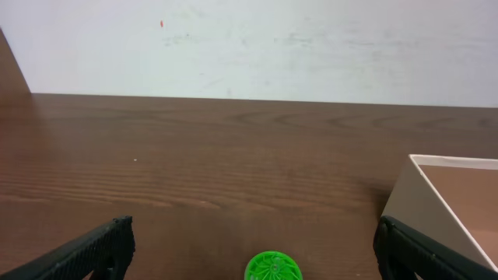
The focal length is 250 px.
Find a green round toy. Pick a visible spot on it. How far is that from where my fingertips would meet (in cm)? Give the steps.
Where the fingertips would meet: at (248, 229), depth: about 9.5 cm
Green round toy: at (272, 265), depth: about 23.0 cm
Ahead = object depth - fingertip depth = 23.0 - 9.5 = 13.5 cm
Right of the fingertips: about 2.1 cm
Down from the fingertips: about 8.1 cm
Total distance = sqrt(ahead^2 + right^2 + down^2) = sqrt(13.5^2 + 2.1^2 + 8.1^2) = 15.9 cm
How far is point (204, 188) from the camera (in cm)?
35.0
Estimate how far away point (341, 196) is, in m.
0.346
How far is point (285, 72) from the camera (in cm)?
56.8
